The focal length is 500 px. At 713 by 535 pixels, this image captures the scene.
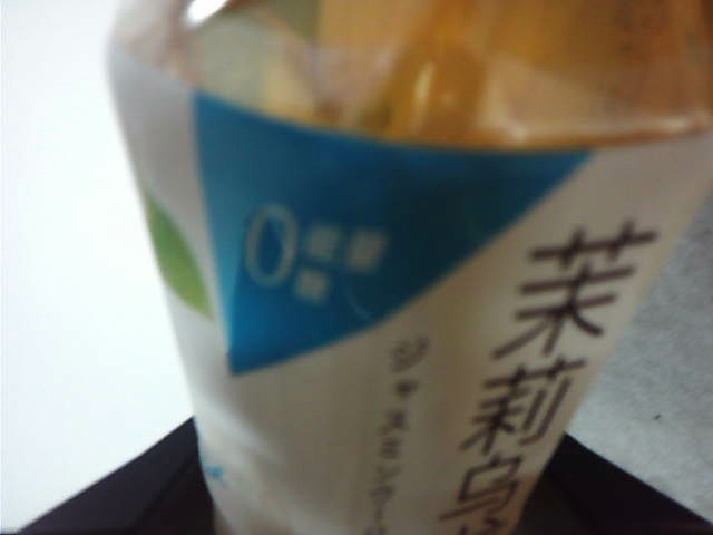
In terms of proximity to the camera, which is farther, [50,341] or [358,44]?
[50,341]

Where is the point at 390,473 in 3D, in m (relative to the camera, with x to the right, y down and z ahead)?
(0.003, 0.024, 0.058)

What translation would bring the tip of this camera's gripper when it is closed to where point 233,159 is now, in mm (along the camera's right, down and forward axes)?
(-39, -61, 22)

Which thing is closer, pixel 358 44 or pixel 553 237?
pixel 553 237

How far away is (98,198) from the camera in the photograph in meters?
0.50

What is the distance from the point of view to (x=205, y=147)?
15.9 centimetres

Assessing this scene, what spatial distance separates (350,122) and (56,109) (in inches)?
15.01

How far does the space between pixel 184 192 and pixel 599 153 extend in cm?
15.7

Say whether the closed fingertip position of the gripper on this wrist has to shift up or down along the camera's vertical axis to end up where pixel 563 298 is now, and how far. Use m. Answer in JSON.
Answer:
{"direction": "up", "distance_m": 0.024}

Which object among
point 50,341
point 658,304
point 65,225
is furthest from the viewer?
point 50,341

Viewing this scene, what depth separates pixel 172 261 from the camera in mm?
153

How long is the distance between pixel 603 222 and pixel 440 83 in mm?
88

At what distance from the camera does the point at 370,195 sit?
0.350ft

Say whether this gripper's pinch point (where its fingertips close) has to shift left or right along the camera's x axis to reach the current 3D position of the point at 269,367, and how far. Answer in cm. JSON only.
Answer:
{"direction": "left", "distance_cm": 1.8}

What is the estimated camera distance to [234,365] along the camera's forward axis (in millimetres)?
103

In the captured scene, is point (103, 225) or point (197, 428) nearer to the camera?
point (197, 428)

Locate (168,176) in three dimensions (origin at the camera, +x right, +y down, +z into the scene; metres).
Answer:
(-0.069, -0.032, 0.179)

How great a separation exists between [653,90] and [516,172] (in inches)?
4.90

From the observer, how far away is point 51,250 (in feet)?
1.66

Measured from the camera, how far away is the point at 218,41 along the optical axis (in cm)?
22.2

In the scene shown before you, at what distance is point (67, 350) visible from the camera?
567 millimetres

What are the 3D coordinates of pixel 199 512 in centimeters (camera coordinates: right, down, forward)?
(-2.9, 4.2, 8.8)

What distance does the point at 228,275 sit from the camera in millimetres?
124

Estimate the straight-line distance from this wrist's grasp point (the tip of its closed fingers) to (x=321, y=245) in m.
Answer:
0.04

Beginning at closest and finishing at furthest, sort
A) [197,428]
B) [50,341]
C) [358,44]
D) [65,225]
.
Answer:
1. [197,428]
2. [358,44]
3. [65,225]
4. [50,341]

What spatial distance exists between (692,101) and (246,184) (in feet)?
0.58

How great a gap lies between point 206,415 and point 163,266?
0.08 meters
